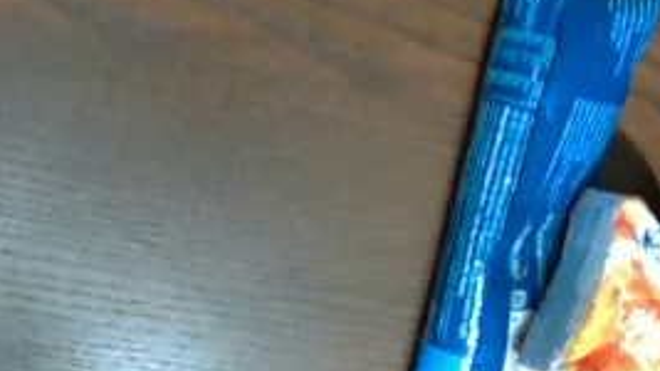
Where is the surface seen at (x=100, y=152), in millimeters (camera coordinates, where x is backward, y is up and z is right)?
(-267, 11, -74)

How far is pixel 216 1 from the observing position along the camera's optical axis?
10.27 inches

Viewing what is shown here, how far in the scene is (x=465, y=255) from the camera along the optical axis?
0.281 m

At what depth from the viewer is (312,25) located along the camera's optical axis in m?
0.269

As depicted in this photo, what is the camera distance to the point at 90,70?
259 millimetres

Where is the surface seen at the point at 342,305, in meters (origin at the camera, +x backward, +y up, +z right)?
(-0.299, -0.044, 0.005)

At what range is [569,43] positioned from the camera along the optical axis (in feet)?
0.854

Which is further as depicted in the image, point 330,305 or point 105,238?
point 330,305

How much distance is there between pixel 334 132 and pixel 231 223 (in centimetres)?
4.8

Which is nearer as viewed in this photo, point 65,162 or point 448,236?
point 65,162

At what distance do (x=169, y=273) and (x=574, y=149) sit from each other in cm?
14.6

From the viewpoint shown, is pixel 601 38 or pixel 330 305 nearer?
pixel 601 38

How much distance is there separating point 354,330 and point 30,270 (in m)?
0.114

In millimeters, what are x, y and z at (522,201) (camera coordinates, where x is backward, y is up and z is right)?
(-275, -6, 67)

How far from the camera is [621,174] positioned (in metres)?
0.308

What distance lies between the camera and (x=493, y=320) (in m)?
0.283

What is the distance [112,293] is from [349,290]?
0.272ft

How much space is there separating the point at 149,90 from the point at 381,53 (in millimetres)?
78

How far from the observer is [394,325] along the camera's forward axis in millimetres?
305

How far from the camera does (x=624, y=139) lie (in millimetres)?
305

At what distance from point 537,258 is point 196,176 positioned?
12.2 centimetres
